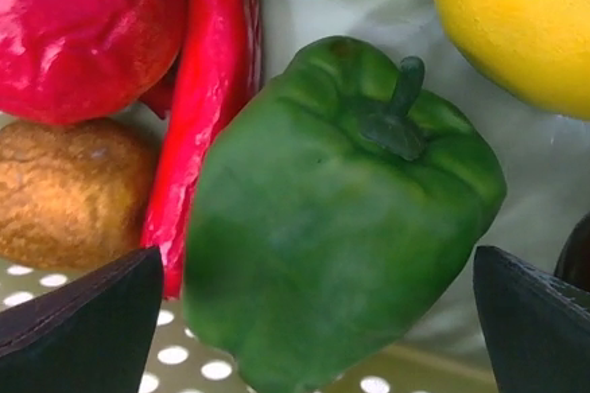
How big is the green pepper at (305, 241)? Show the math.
Actual size ≈ 8.4 cm
Opposite edges: (209, 345), (440, 97)
Size in pixels = √((440 - 209)² + (345 - 97)²) = 339 px
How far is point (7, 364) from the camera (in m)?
0.074
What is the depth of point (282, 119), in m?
0.128
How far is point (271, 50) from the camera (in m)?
0.195
